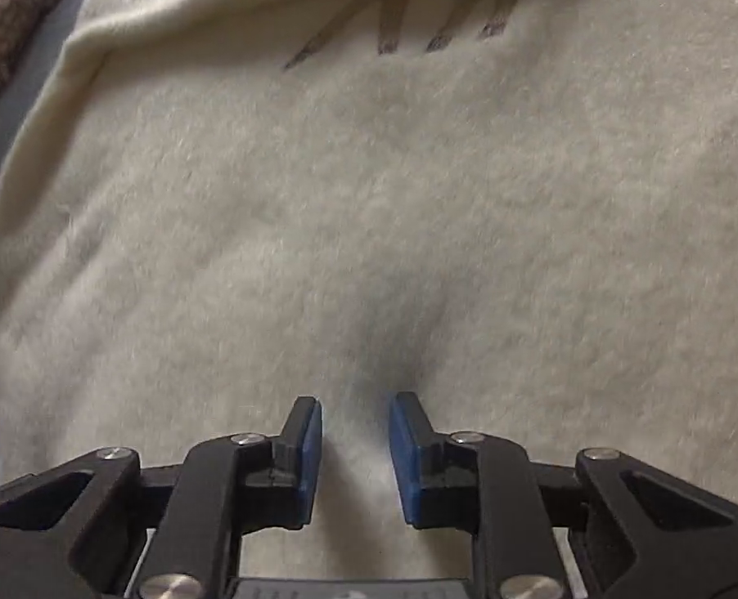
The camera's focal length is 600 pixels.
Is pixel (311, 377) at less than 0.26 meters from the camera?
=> yep
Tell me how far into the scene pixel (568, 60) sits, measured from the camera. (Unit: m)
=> 0.172 meters
